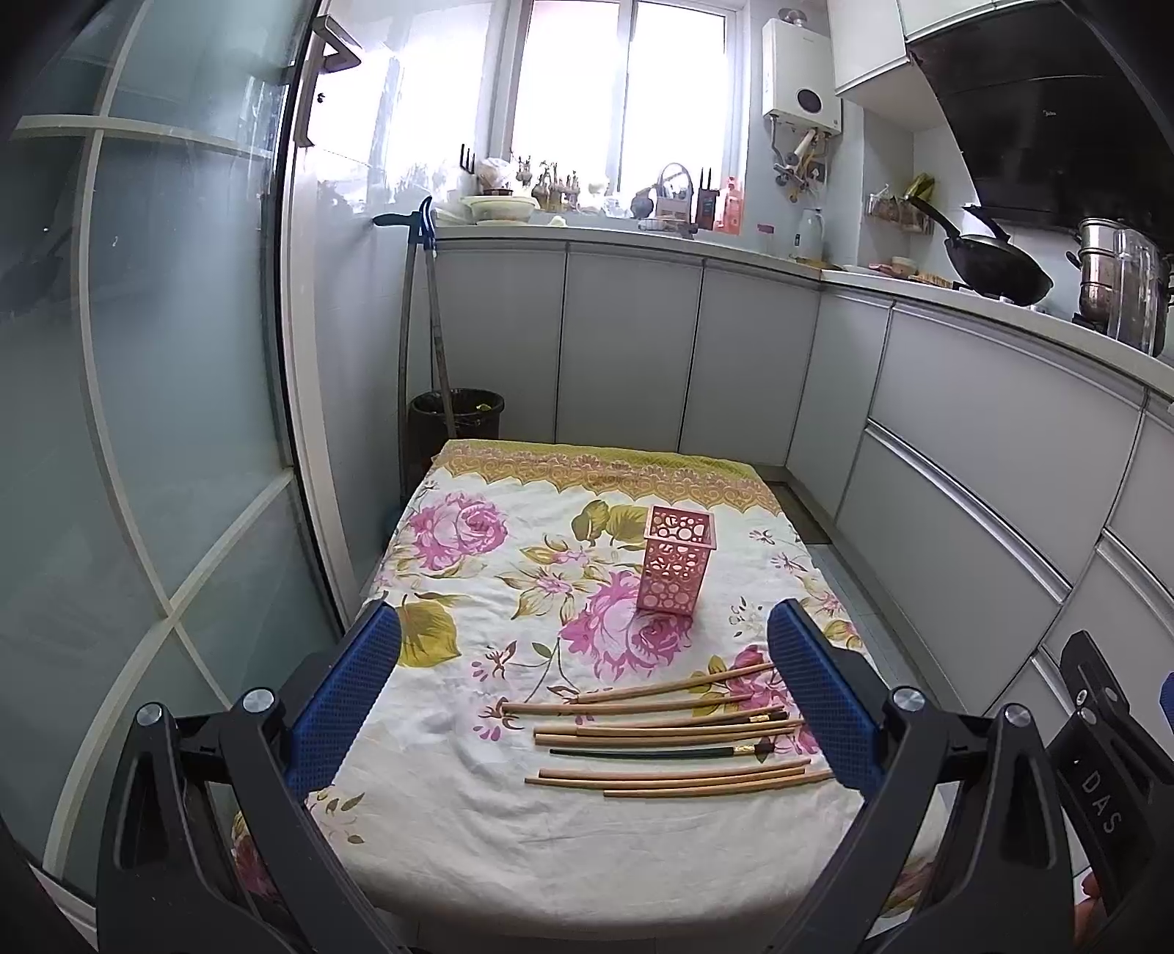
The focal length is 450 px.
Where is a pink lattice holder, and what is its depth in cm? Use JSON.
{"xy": [670, 555], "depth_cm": 47.0}
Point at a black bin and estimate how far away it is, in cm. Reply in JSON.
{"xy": [478, 409], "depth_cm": 111.2}
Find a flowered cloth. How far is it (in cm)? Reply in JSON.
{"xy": [511, 581], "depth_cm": 53.5}
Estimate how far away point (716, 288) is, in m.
1.231
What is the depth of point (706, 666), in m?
0.430
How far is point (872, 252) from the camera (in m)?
1.337
